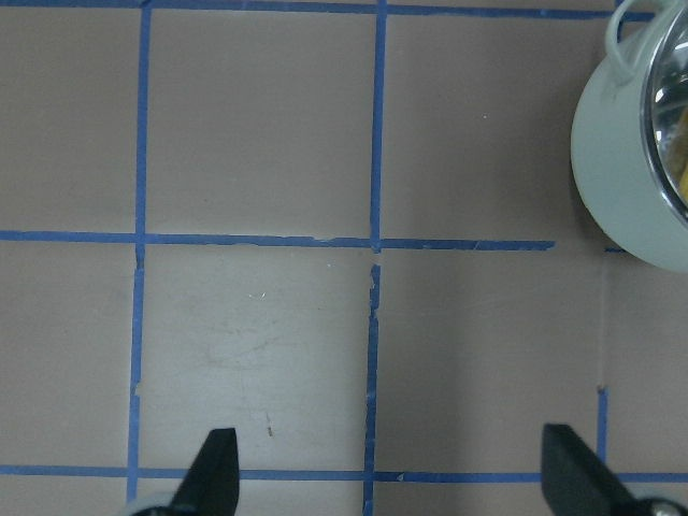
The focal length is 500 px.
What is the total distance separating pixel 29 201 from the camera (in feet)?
1.633

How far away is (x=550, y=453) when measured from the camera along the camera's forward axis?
13.8 cm

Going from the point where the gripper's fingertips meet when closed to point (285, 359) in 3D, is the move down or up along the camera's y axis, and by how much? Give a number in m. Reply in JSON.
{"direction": "down", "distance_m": 0.045}

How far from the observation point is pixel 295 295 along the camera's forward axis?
50.3cm

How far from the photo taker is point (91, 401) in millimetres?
499

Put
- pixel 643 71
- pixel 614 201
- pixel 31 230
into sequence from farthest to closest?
pixel 31 230
pixel 614 201
pixel 643 71

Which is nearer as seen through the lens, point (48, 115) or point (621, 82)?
point (621, 82)

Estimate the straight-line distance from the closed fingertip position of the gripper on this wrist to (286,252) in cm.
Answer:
35.7

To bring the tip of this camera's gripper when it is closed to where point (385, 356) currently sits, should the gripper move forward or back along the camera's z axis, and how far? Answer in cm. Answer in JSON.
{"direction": "forward", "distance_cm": 34.6}

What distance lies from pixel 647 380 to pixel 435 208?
283 mm

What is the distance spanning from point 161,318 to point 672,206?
1.524 ft

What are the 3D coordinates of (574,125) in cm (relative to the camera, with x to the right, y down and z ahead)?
(21.5, -12.6, 47.2)

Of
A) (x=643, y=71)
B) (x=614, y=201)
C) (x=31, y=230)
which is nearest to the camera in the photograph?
(x=643, y=71)

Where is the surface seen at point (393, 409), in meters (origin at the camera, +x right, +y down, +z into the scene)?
(0.046, 0.155, 0.506)

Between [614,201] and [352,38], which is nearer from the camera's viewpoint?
[614,201]

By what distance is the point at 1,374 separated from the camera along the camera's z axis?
0.497m

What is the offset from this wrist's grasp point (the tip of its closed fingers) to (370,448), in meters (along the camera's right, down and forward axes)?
(0.010, 0.137, 0.345)

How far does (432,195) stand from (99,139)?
341mm

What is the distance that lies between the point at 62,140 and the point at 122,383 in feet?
0.825

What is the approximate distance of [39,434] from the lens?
19.59 inches

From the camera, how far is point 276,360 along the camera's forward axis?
0.502 meters

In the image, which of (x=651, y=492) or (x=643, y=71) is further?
(x=651, y=492)

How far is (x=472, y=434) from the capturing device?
50.9 centimetres

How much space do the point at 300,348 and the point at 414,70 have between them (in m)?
0.306

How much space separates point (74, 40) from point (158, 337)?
1.019 feet

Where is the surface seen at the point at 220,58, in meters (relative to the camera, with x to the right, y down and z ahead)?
(-0.129, -0.201, 0.502)

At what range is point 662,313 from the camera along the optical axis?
51.4 cm
